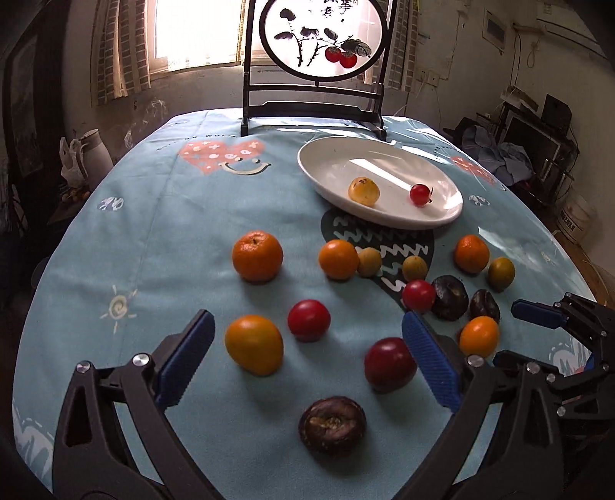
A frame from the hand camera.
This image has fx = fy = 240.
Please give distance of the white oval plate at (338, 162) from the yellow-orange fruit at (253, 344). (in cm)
about 33.1 centimeters
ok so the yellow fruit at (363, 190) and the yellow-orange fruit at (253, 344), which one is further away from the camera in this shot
the yellow fruit
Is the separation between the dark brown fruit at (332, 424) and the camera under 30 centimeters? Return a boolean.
true
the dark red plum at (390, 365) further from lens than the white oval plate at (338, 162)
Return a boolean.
false
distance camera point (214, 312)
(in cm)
about 17.5 centimeters
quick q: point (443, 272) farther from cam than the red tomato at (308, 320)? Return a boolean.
true
